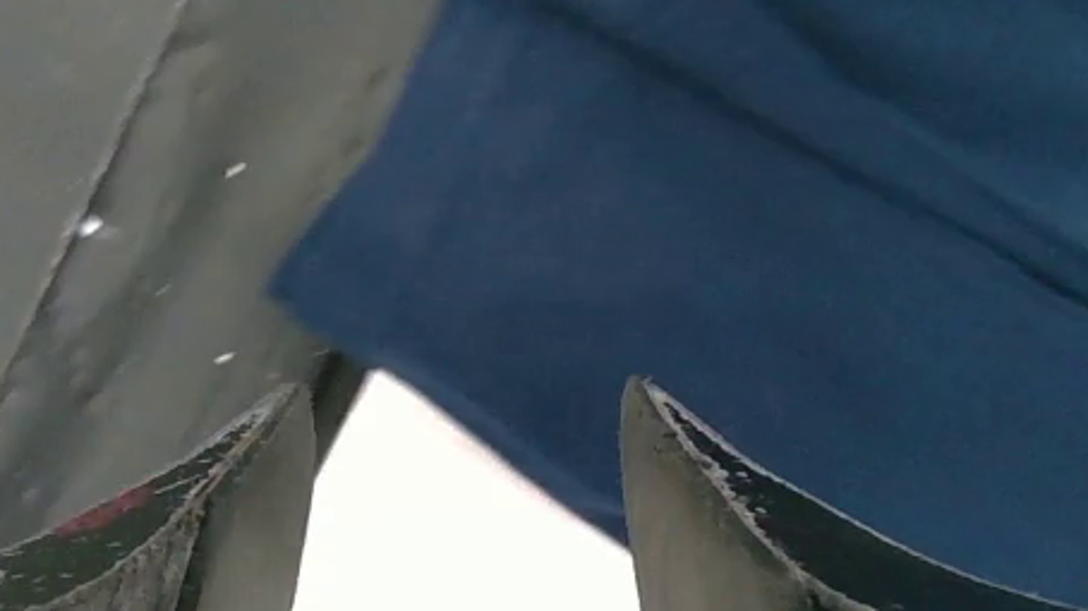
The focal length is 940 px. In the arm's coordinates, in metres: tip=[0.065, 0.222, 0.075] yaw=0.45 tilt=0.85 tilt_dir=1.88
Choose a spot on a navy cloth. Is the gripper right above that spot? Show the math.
Navy cloth: at (844, 132)
Going straight down, the gripper lands at: (423, 362)
Offset right in the picture ≈ 0.097 m
Offset up in the picture ≈ 0.054 m
Picture right, in the arm's axes = (cos(yaw), sin(yaw)) = (cos(0.45), sin(0.45)) = (0.900, 0.435)
Picture up, in the arm's axes = (-sin(yaw), cos(yaw)) = (-0.435, 0.900)
Move = offset right × picture right + offset up × picture up = 0.097 × (0.900, 0.435) + 0.054 × (-0.435, 0.900) = (0.064, 0.091) m
Goal = tip + move = (0.065, 0.222) + (0.064, 0.091) = (0.129, 0.313) m
Length of the move = √(0.064² + 0.091²) = 0.111 m
Lined up (within 0.02 m)? 0.111 ≥ 0.02, so no
